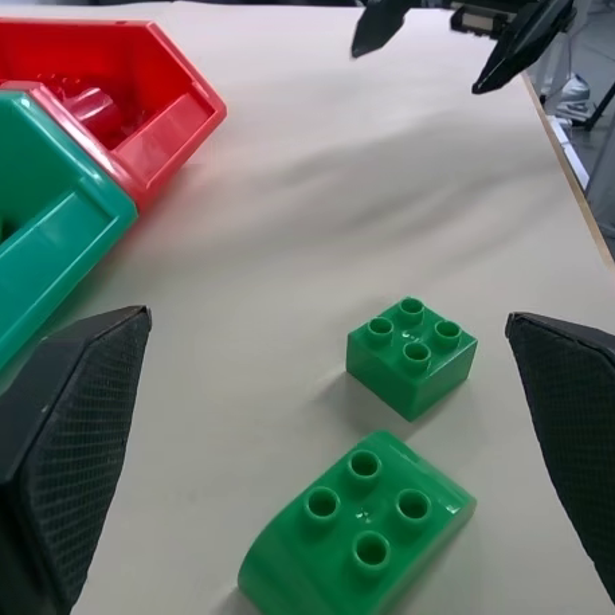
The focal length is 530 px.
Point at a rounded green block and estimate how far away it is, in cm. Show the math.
Location: (359, 520)
Edges: (300, 494), (402, 586)
Size in pixels = √((402 - 300)² + (586 - 494)²) = 137 px
Real size ≈ 3.1 cm
Distance from the camera = focal length × real size / size in pixels = 530 × 3.1 / 137 = 12.0 cm
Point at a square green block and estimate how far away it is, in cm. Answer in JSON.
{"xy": [412, 359], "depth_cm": 17.9}
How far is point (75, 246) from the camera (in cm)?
20.5
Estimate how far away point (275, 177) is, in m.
0.310
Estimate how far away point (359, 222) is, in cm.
27.2
